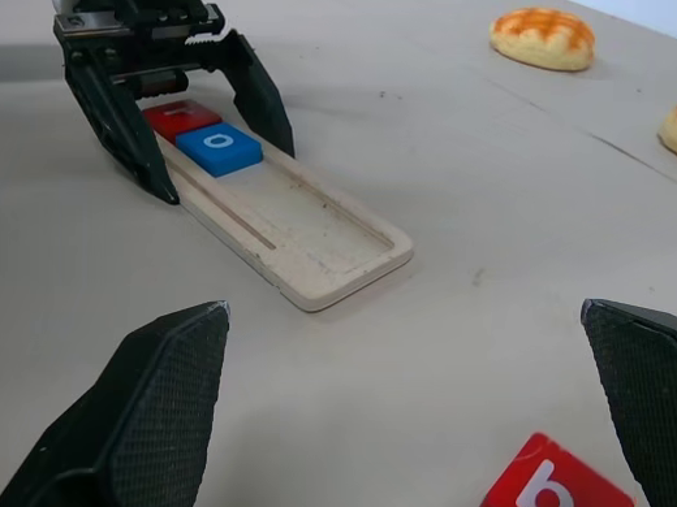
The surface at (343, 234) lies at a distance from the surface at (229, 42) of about 129 mm.
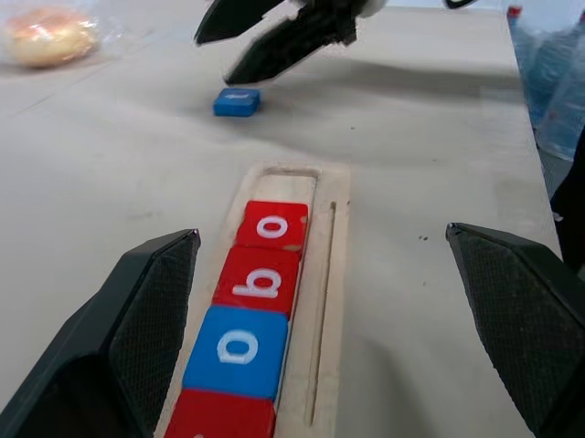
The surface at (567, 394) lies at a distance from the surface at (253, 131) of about 207 mm.
